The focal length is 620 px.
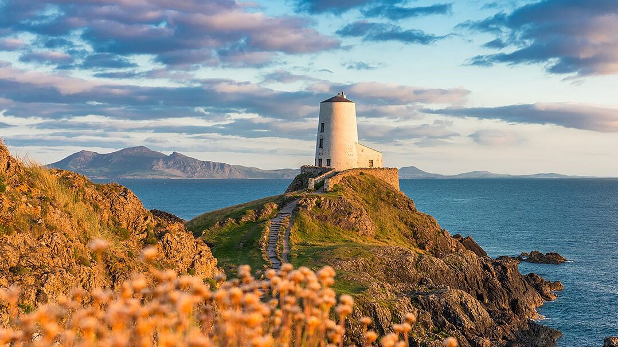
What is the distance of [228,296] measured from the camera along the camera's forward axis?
20.2 ft

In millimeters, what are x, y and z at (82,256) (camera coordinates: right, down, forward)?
(-6733, 2471, 19771)

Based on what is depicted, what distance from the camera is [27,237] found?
742 inches

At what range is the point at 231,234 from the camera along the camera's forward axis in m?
51.8

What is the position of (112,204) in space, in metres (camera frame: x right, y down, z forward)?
(-7.25, 1.12, 24.35)

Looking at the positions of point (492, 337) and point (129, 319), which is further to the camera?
point (492, 337)

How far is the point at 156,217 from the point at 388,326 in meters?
13.6

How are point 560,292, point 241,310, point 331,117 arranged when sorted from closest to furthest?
point 241,310, point 560,292, point 331,117

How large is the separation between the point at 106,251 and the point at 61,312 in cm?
1620

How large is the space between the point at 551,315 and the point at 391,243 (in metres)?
15.5

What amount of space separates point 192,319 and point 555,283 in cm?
6191

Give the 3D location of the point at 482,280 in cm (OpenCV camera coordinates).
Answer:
(1501, 927, 5246)

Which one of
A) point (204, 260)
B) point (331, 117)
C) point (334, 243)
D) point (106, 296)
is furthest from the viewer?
point (331, 117)

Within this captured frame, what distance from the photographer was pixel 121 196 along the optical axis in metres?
25.4

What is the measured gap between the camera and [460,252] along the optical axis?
57352mm

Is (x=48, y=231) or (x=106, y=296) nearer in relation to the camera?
(x=106, y=296)

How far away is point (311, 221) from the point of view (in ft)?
177

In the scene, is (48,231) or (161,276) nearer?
(161,276)

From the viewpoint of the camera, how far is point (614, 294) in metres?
57.7

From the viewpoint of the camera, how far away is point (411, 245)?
63110 mm

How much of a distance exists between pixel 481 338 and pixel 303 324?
3396cm

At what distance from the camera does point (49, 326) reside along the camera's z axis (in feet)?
14.1

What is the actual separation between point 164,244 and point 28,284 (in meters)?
7.96
